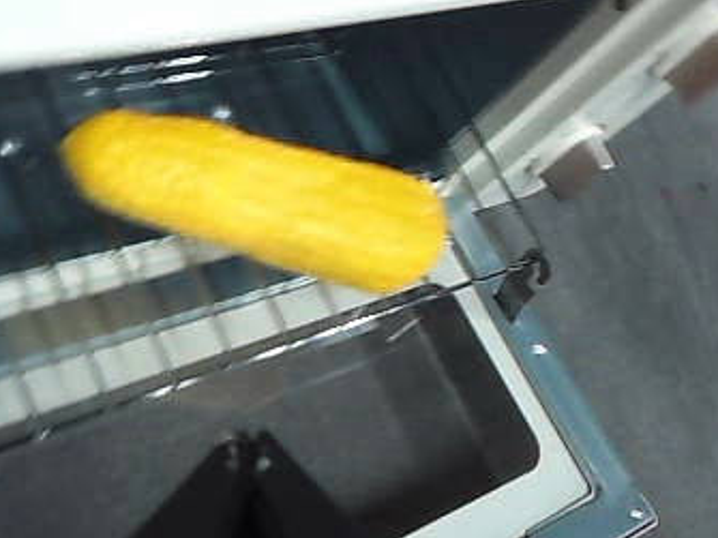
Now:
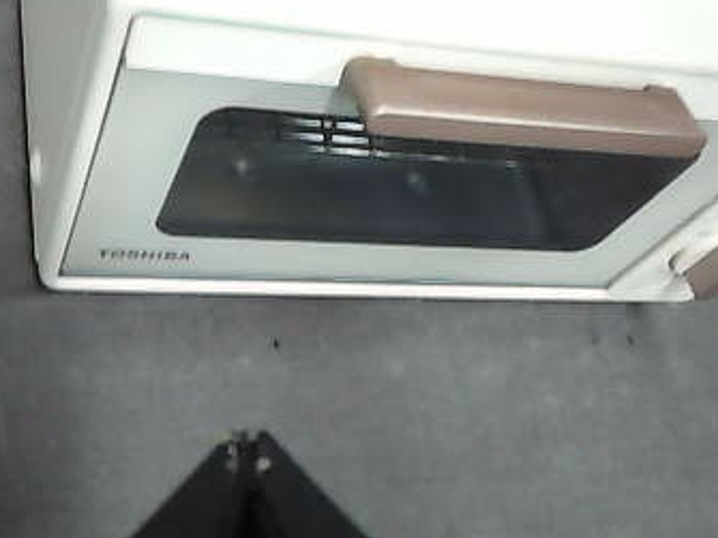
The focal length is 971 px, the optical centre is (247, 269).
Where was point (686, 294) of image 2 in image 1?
[537, 189]
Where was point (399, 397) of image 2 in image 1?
[269, 391]
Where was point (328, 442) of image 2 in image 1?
hidden
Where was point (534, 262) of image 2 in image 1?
hidden
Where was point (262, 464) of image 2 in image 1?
on the gripper
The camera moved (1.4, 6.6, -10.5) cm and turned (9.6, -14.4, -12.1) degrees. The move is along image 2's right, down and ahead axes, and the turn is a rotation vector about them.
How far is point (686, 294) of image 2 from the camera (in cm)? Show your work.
In image 1: (537, 189)
Lens distortion: small
With the camera's turn undone = (537, 189) rotated by (-9.6, 14.4, 12.1) degrees = (826, 451)
Parallax in y = 451 - 294 = 157 px
Pixels from centre = 451 - 269 = 182 px
Depth = (focal length * move down - pixels from centre * move ahead) / parallax = (971 * 6.6 - 182 * (-10.5)) / 157 = (6408.6 - (-1911)) / 157 = 8319.6 / 157 = 53.0 cm
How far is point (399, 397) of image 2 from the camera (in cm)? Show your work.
In image 1: (269, 391)
Lens distortion: small
With the camera's turn undone = (269, 391) rotated by (-9.6, 14.4, 12.1) degrees = (477, 598)
Parallax in y = 598 - 397 = 201 px
Pixels from centre = 598 - 269 = 329 px
Depth = (focal length * move down - pixels from centre * move ahead) / parallax = (971 * 6.6 - 329 * (-10.5)) / 201 = (6408.6 - (-3454.5)) / 201 = 9863.1 / 201 = 49.1 cm
